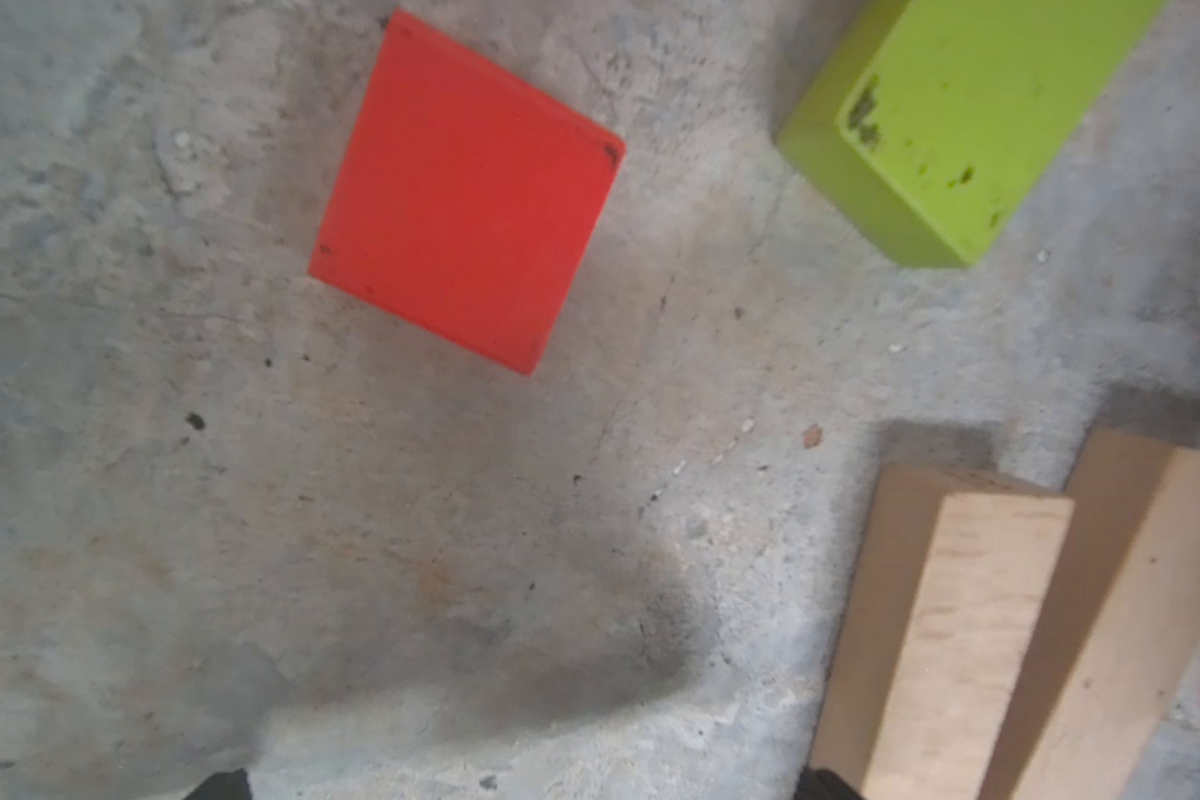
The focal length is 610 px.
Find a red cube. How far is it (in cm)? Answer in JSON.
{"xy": [476, 174], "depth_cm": 7.3}
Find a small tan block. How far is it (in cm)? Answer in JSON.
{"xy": [967, 534], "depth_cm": 9.8}
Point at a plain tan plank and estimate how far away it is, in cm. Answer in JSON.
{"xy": [1169, 508], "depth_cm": 10.2}
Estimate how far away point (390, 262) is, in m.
0.074
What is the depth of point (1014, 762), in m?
0.115
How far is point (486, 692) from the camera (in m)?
0.109
